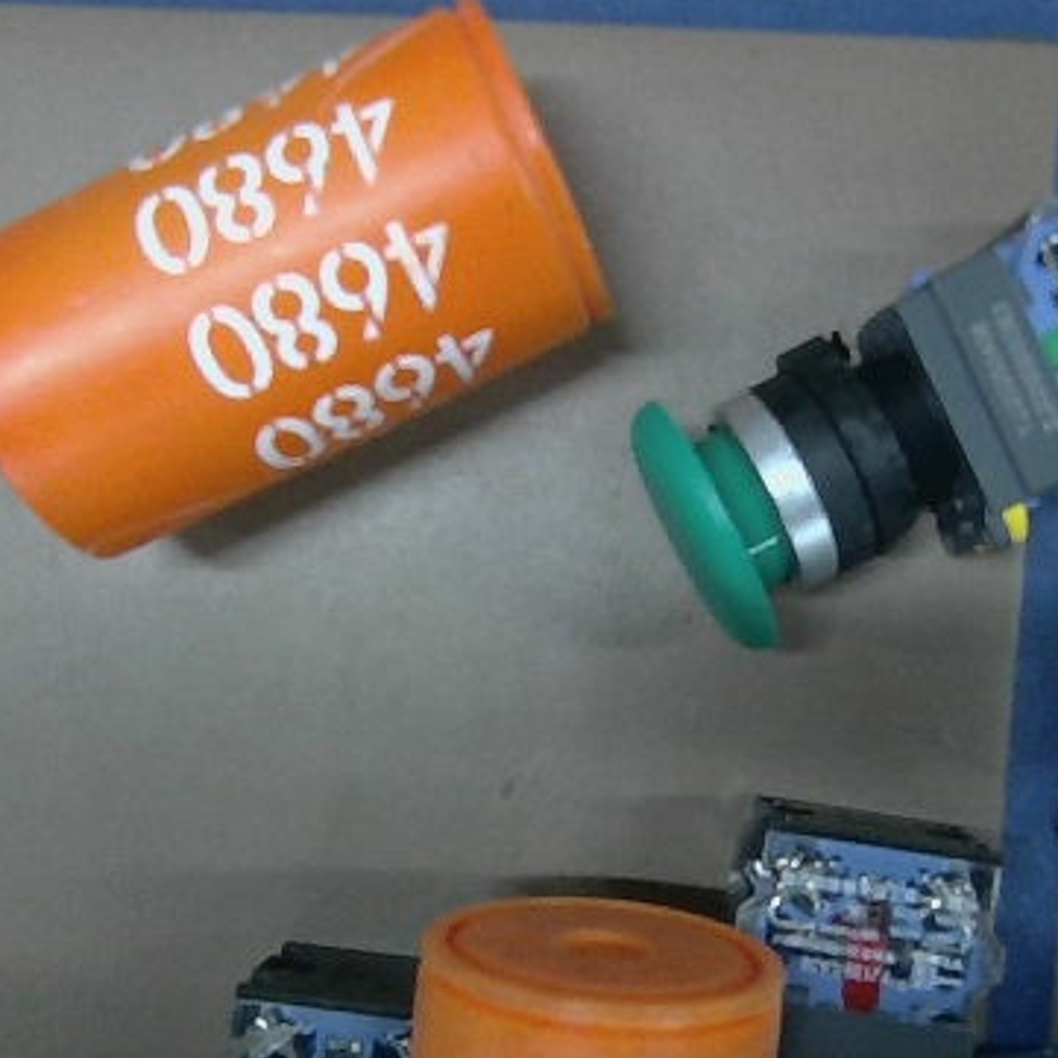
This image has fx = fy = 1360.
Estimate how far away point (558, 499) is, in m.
0.214
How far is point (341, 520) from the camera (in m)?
0.215
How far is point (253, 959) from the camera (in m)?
0.221
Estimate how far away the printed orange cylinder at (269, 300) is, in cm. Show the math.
Physical span ~ 4.4 cm
Endpoints: (185, 132), (344, 449)
Span in pixels = sqrt((344 - 185)**2 + (449 - 132)**2) = 355 px
Distance = focal length * physical span / span in pixels = 1360 * 4.4 / 355 = 16.9 cm
